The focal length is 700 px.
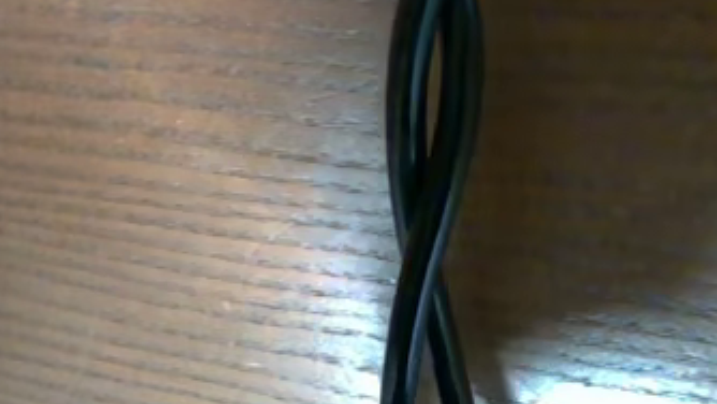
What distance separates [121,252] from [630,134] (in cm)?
8.3

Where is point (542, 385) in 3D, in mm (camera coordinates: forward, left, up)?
(100, -27, -27)

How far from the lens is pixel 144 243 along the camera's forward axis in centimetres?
11.8

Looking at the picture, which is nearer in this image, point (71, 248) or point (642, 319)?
point (642, 319)

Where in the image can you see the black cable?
[434, 97]

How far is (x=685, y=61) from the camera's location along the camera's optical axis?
0.08m

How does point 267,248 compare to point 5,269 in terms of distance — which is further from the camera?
point 5,269

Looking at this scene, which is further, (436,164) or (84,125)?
(84,125)

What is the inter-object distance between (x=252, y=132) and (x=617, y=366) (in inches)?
2.45

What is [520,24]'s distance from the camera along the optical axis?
0.09 m

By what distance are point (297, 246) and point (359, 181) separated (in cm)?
1.5

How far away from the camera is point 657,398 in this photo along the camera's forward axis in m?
0.10

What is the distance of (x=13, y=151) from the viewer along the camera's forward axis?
0.12 meters

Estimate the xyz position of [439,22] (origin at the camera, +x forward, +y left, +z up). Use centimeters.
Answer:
(8.5, -1.0, 2.1)

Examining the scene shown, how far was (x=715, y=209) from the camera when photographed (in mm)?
85

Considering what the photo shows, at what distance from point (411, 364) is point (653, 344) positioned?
0.03 metres

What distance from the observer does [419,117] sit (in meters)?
0.09

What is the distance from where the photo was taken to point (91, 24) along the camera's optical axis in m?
0.11
